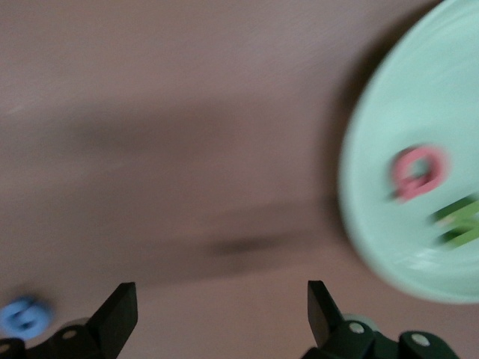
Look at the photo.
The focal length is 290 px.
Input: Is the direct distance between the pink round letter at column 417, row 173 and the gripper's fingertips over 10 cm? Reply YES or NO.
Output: YES.
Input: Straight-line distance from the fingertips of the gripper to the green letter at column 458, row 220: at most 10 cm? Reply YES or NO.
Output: NO.
